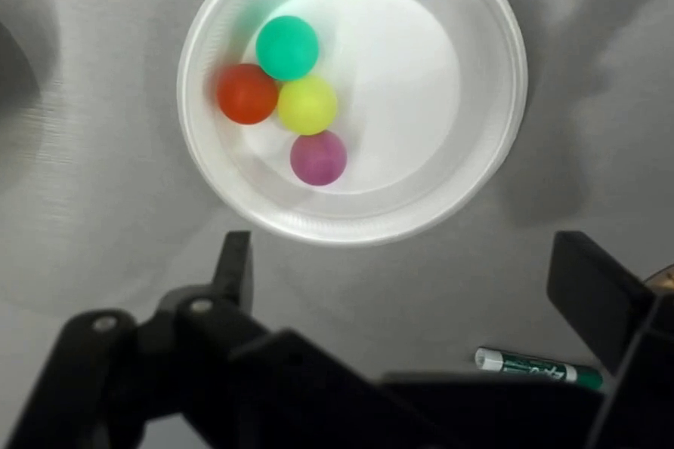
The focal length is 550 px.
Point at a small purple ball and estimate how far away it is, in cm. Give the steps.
Location: (319, 156)
Edges: (291, 165), (346, 154)
Apparent span = √((346 - 291)² + (165 - 154)²) = 56 px
Physical span ≈ 3.7 cm
Distance = focal length × physical span / apparent span = 550 × 3.7 / 56 = 36.3 cm
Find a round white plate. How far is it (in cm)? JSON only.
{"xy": [410, 75], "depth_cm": 36.9}
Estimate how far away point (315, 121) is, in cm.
35.1
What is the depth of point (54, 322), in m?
0.485
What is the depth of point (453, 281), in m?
0.465
